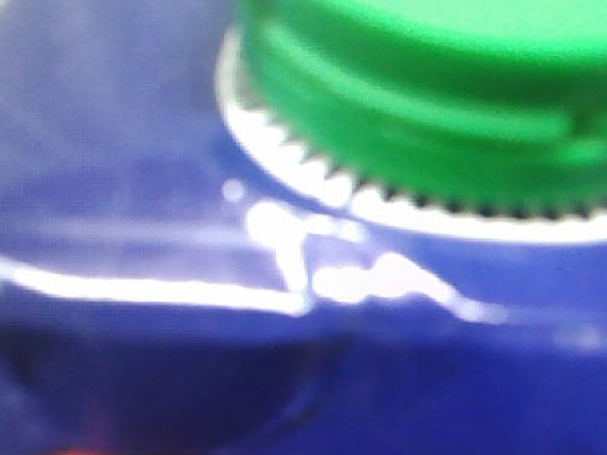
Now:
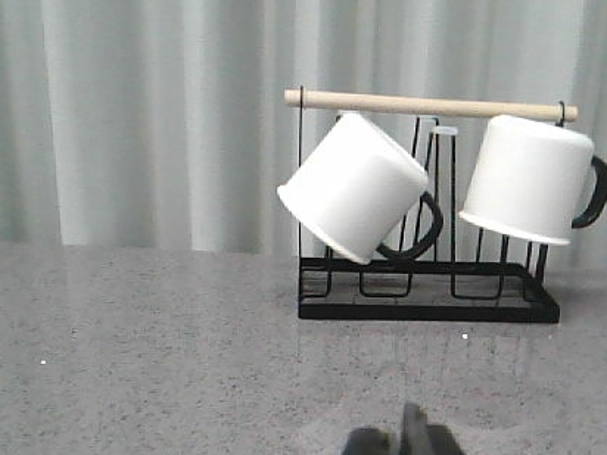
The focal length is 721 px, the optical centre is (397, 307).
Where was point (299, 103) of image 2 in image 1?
out of view
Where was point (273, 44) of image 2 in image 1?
out of view
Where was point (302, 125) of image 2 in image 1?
out of view
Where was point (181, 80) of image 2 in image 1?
out of view
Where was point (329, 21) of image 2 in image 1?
out of view
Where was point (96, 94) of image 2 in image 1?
out of view
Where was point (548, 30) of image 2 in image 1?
out of view
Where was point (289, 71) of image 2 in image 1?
out of view
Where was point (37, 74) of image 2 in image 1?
out of view
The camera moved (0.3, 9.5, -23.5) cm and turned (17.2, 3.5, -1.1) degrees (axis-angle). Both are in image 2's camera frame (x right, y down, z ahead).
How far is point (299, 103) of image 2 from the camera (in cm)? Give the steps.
In image 1: out of view, so can't triangulate
Estimated depth ≈ 59.7 cm
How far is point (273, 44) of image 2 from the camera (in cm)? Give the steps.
In image 1: out of view, so can't triangulate
Estimated depth ≈ 71.6 cm
